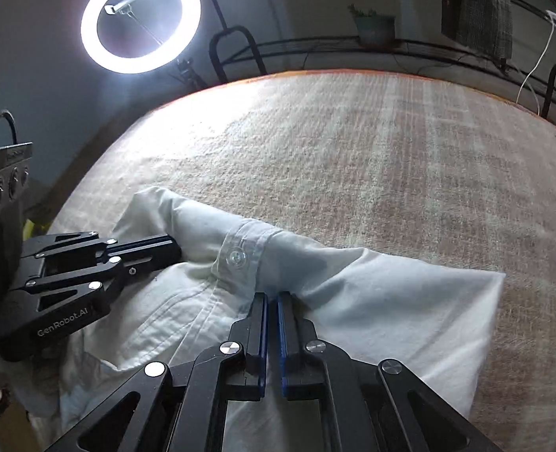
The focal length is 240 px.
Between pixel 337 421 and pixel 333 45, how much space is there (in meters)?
1.003

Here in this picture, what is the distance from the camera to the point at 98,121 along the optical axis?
5.296 ft

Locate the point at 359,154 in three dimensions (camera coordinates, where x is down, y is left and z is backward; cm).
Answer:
(-6.1, -7.0, -19.4)

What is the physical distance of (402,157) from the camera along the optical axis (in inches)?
7.19

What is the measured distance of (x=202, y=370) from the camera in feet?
0.206

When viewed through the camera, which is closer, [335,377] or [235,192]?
[335,377]

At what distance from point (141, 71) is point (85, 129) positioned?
1.911 metres

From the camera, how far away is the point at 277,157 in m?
0.226

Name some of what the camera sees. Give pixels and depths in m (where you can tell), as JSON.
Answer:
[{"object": "shirt", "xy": [395, 302], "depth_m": 0.103}, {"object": "ring light", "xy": [89, 26]}, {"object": "button", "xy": [234, 257], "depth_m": 0.134}]

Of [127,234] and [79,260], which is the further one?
[127,234]

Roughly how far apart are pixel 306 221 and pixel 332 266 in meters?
0.057

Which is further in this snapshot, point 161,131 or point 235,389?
point 161,131

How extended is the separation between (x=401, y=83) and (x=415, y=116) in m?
0.084

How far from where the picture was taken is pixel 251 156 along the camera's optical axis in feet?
0.788

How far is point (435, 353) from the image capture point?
0.084 metres

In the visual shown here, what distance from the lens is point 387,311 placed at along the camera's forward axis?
103 mm

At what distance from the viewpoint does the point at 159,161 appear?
1.018 feet

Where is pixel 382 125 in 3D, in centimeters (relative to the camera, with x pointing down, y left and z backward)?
(-9.9, -10.1, -20.8)
